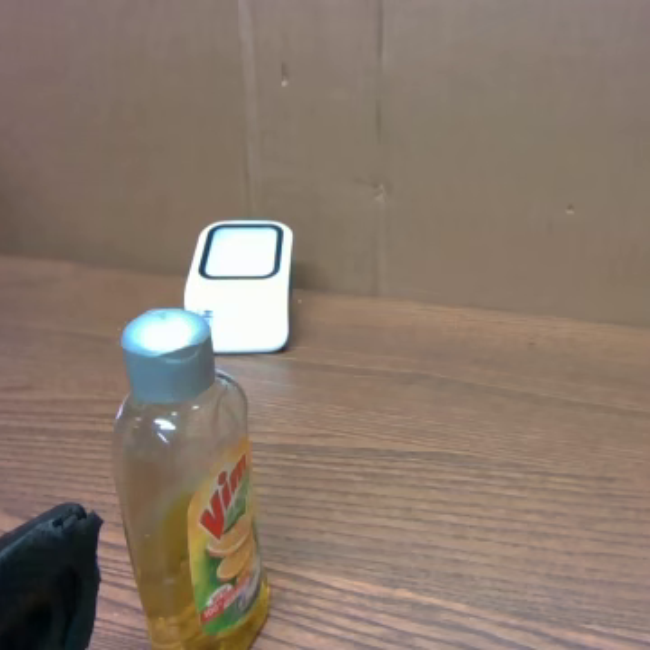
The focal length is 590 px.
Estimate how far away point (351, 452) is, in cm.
40.6
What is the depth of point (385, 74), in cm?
56.2
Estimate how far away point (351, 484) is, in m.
0.376
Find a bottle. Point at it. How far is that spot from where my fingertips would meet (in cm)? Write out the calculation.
Where the fingertips would meet: at (405, 537), depth: about 9.5 cm
Bottle: at (181, 423), depth: about 21.4 cm
Ahead = object depth - fingertip depth = 21.4 - 9.5 = 11.9 cm
Right of the fingertips: about -8.2 cm
Down from the fingertips: about 0.2 cm
Total distance = sqrt(ahead^2 + right^2 + down^2) = sqrt(11.9^2 + (-8.2)^2 + 0.2^2) = 14.5 cm
